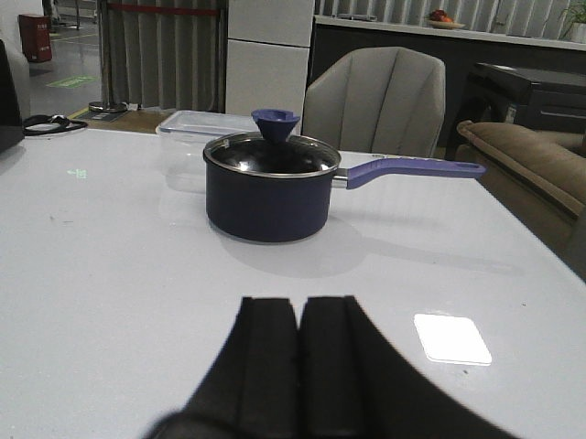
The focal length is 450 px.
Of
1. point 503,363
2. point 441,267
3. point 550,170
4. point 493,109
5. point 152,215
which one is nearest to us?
point 503,363

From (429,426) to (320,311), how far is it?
0.041 metres

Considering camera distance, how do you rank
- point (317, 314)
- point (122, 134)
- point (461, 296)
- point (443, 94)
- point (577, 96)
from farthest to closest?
1. point (577, 96)
2. point (443, 94)
3. point (122, 134)
4. point (461, 296)
5. point (317, 314)

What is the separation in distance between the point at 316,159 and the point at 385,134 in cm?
107.5

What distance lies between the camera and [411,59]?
151.4 cm

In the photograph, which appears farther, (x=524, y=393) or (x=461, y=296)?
(x=461, y=296)

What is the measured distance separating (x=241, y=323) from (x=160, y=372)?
0.273 m

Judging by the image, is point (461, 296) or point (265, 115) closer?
point (461, 296)

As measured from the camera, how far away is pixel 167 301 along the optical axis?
1.382 ft

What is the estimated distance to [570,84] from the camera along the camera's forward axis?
1.709m

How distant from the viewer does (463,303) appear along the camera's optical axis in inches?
18.44

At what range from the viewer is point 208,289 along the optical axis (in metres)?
0.446

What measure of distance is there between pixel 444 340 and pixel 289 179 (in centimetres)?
22.6

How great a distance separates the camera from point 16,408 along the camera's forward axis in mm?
303

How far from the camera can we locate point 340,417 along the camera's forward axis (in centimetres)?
7.9

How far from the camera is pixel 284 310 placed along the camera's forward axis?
0.357 feet

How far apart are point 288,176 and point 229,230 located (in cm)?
10.6

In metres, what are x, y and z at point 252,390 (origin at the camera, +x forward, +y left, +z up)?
(0.082, 0.007, -0.033)

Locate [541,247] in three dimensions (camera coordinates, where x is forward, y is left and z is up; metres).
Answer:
(0.609, -0.337, -0.052)

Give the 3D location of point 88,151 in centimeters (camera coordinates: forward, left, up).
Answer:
(77.1, 34.2, 9.8)

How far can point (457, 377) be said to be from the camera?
0.370 meters

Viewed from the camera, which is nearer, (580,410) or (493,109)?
(580,410)
